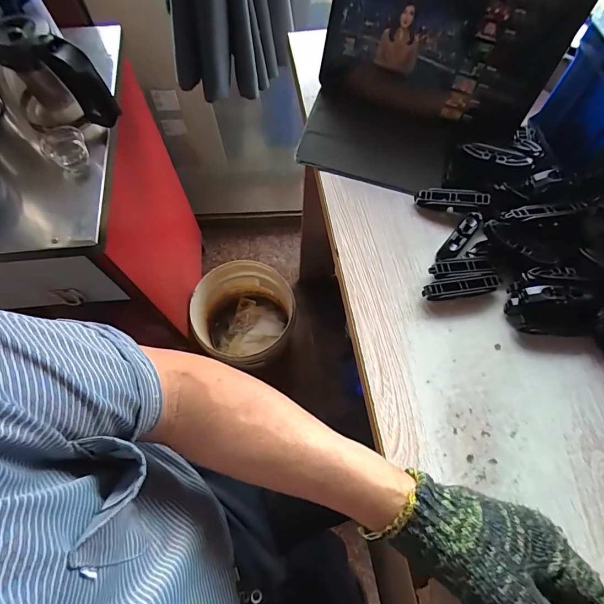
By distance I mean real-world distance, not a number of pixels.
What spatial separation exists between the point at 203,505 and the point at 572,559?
1.011 feet

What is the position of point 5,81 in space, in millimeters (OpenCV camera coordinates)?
(-443, -329, 550)

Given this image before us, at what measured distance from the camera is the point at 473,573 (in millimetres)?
226

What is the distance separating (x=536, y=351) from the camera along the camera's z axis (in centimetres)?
37.2

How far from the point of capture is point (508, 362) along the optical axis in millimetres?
368

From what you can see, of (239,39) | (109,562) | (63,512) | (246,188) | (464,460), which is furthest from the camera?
(246,188)

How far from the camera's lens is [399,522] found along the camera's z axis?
0.824ft

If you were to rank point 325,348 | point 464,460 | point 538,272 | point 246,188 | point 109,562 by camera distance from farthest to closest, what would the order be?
point 246,188 → point 325,348 → point 538,272 → point 464,460 → point 109,562

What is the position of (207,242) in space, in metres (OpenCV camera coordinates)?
(-0.335, -0.212, 1.305)

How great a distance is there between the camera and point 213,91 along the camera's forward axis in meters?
0.600

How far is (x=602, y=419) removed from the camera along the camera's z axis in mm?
349

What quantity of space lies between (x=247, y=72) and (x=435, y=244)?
47.6 centimetres

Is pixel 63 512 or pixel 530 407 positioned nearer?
pixel 63 512

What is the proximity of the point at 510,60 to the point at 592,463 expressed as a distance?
0.419 metres

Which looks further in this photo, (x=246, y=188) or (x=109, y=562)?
(x=246, y=188)

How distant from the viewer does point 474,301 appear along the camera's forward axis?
0.389m

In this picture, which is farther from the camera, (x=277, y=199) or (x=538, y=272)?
(x=277, y=199)

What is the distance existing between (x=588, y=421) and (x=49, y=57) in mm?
679

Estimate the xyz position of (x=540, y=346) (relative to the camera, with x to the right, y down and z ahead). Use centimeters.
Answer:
(24.2, 4.5, 37.3)

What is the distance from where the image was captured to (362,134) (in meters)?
0.505

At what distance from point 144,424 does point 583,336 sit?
42.2cm

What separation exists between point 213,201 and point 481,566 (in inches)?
54.58

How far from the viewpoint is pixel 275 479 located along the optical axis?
0.305 m
